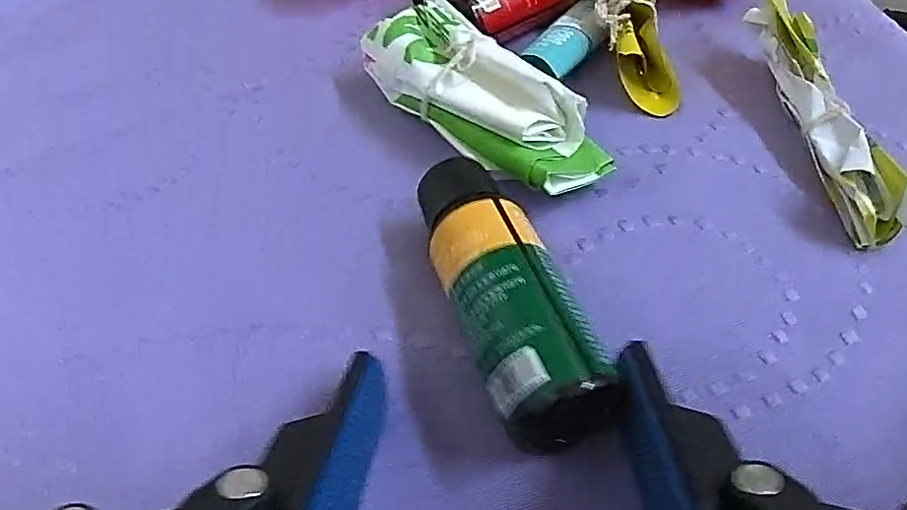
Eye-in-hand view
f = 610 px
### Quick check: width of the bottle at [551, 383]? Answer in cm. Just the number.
2.2

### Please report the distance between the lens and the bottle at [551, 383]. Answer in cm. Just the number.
10.2

